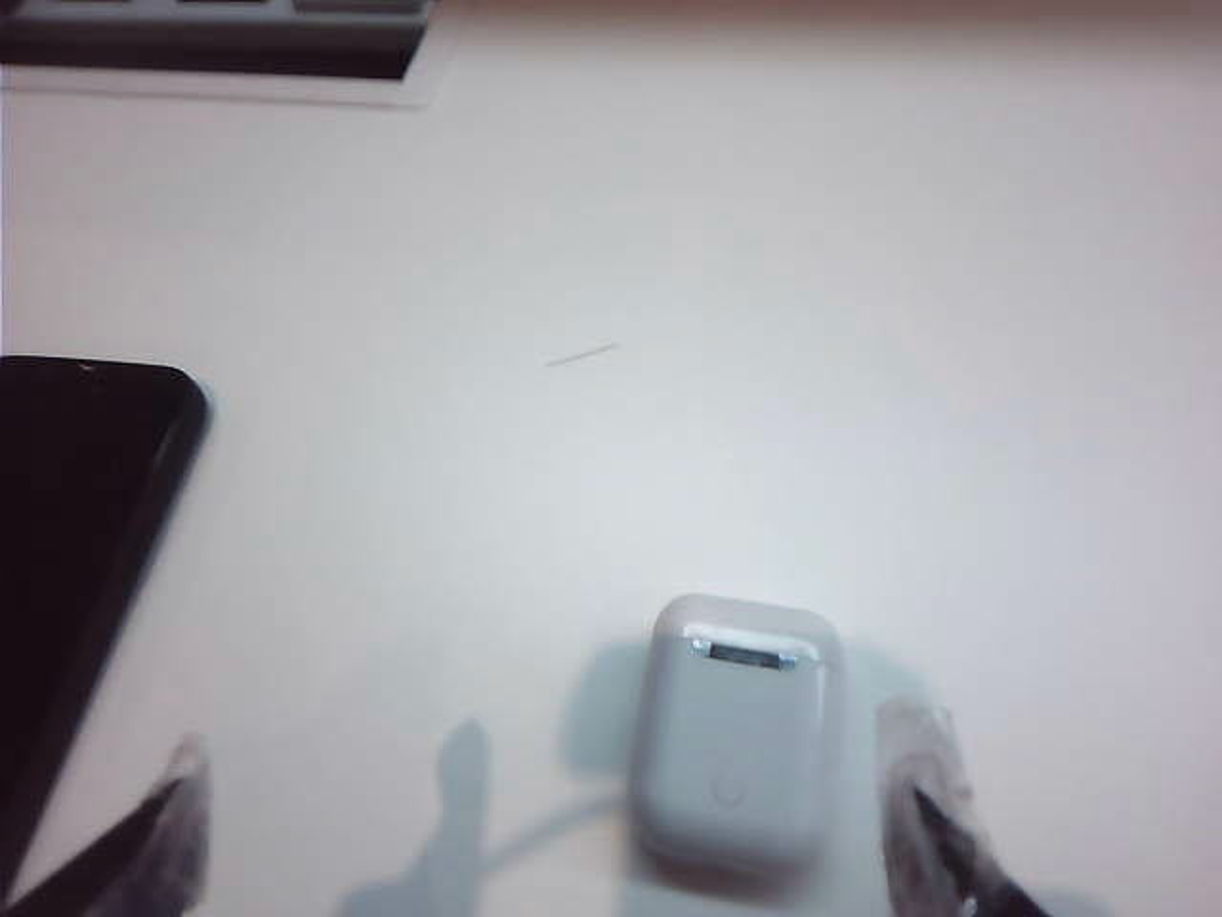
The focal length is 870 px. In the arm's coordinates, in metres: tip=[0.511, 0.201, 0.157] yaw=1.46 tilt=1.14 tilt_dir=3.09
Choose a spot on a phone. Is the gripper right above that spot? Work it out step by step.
Phone: at (100, 438)
Spot straight below the gripper: (637, 913)
Gap right in the picture ~ -0.154 m
Gap up in the picture ~ 0.115 m
Picture right, in the arm's axes = (cos(yaw), sin(yaw)) = (cos(1.46), sin(1.46)) = (0.111, 0.994)
Picture up, in the arm's axes = (-sin(yaw), cos(yaw)) = (-0.994, 0.111)
Move = gap right * picture right + gap up * picture up = -0.154 * (0.111, 0.994) + 0.115 * (-0.994, 0.111) = (-0.131, -0.140) m
New position = tip + move = (0.511, 0.201) + (-0.131, -0.140) = (0.380, 0.061) m
Length of the move = sqrt((-0.131)**2 + (-0.140)**2) = 0.192 m
Lined up (within 0.02 m)? 0.192 >= 0.02, so no
